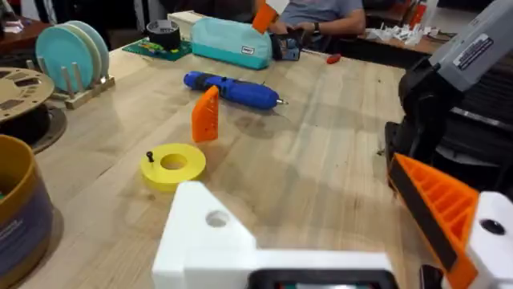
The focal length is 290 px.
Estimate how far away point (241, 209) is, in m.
0.373
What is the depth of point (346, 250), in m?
0.339
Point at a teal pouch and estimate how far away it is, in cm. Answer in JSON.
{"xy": [232, 42], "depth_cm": 76.1}
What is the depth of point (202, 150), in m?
0.463
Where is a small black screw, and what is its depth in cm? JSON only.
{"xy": [149, 156], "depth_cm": 40.0}
